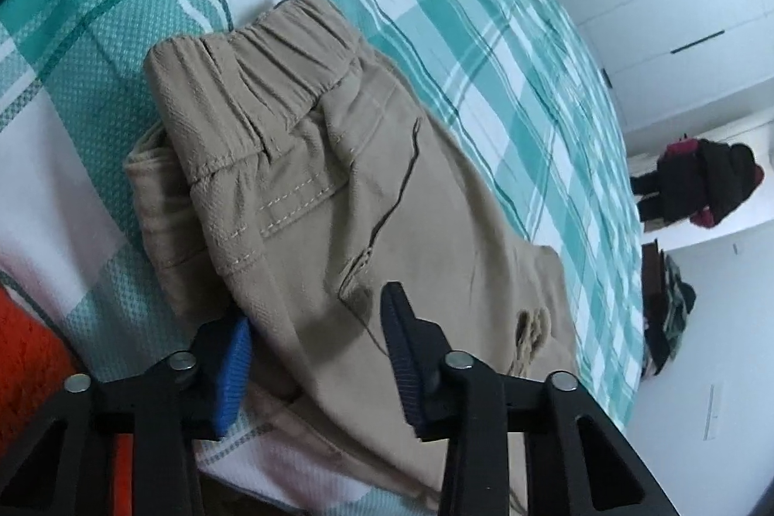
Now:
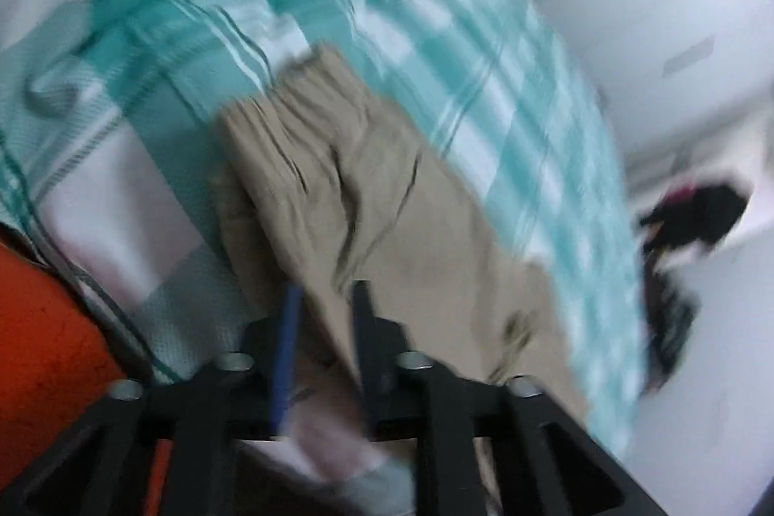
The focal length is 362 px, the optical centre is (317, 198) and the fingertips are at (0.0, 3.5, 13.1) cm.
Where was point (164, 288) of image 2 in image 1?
[93, 296]
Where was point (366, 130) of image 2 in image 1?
[362, 81]
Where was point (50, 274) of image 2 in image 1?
out of view
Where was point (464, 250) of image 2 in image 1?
[474, 237]
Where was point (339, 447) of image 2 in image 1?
[313, 480]
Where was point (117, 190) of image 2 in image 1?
[34, 175]
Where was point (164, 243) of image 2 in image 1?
[87, 240]
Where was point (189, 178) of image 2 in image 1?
[108, 157]
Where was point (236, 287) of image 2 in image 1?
[163, 298]
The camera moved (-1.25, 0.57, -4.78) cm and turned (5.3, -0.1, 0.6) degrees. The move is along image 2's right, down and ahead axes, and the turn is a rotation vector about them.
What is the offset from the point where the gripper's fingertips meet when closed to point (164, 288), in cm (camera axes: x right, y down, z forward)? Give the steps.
Same point in image 1: (93, 296)
Lens distortion: too large to triangulate
Estimated depth ≈ 15.9 cm
Right of the camera ≈ -7.4 cm
Down from the camera ≈ 4.3 cm
From the fingertips = (right, down, depth) − fingertips = (-7.4, 4.3, 15.9) − (0.0, 3.5, 13.1) = (-7.4, 0.8, 2.8) cm
Is that point where the fingertips would close? no
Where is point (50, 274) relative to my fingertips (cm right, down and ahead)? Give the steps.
Same point in image 1: out of view, so can't triangulate
Estimated depth ≈ 15.3 cm
Right of the camera ≈ -14.4 cm
Down from the camera ≈ 4.1 cm
From the fingertips = (right, down, depth) − fingertips = (-14.4, 4.1, 15.3) − (0.0, 3.5, 13.1) = (-14.4, 0.6, 2.2) cm
Is that point where the fingertips would close? no
